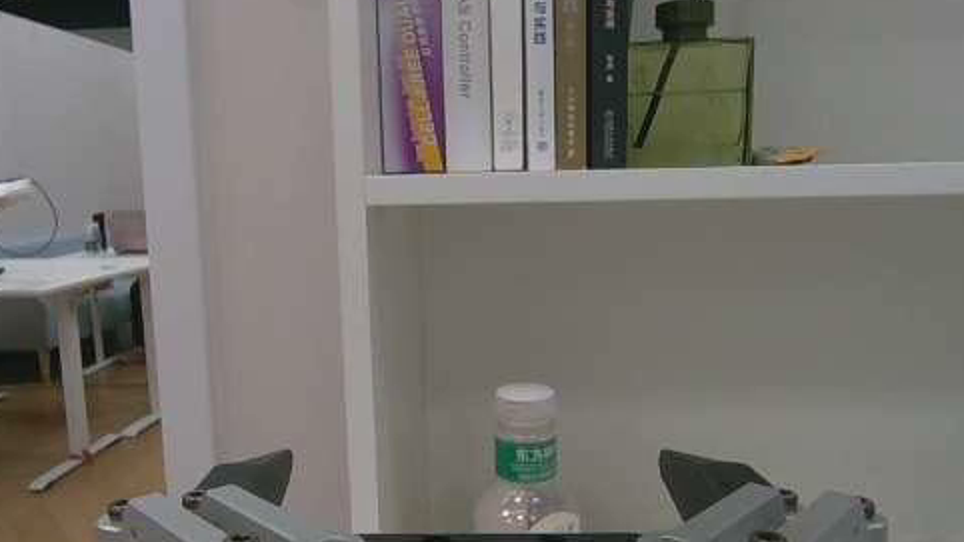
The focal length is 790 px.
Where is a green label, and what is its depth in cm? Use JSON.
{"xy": [521, 463], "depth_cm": 50.2}
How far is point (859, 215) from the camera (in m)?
0.668
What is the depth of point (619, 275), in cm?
69.8
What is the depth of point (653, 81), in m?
0.553
